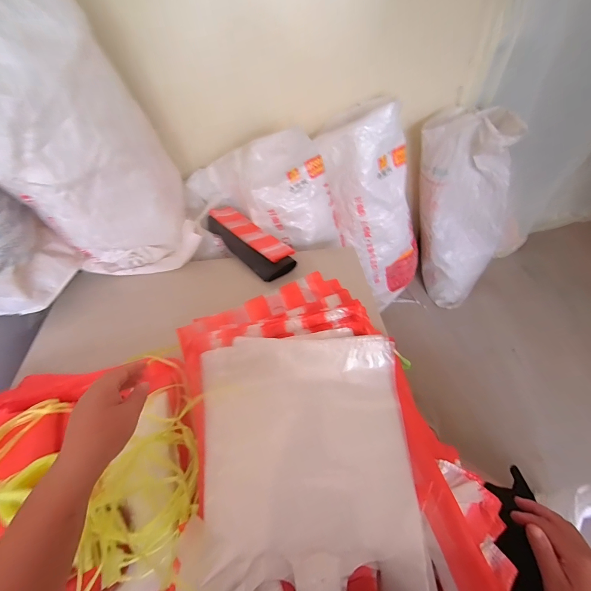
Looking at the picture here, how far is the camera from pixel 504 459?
2.750 feet

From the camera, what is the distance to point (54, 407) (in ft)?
1.60

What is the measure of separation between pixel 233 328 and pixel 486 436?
866mm

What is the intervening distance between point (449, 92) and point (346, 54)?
1.245 ft

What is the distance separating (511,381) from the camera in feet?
3.20

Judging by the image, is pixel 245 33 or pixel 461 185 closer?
pixel 461 185

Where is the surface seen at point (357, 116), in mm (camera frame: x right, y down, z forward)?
(183, -524, 857)

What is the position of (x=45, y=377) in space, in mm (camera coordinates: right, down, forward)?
(-511, 168, 597)

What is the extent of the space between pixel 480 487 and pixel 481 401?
67.1cm

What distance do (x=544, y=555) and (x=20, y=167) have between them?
95.3 cm

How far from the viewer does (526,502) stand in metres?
0.42

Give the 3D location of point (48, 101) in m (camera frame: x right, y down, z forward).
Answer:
(-0.406, -0.319, 0.480)

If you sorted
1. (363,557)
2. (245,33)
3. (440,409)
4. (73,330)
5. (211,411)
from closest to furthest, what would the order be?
(363,557), (211,411), (73,330), (440,409), (245,33)

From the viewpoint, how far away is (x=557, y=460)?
0.80 m

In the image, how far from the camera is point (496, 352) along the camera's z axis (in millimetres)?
1046

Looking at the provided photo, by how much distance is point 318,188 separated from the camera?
32.44 inches

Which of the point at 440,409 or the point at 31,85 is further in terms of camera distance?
the point at 440,409

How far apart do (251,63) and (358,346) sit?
47.27 inches

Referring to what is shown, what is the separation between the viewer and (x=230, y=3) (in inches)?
39.53

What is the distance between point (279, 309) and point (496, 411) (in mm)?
813

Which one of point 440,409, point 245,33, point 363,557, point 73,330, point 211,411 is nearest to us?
point 363,557

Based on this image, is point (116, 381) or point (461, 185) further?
point (461, 185)

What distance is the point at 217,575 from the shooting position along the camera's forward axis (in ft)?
1.07
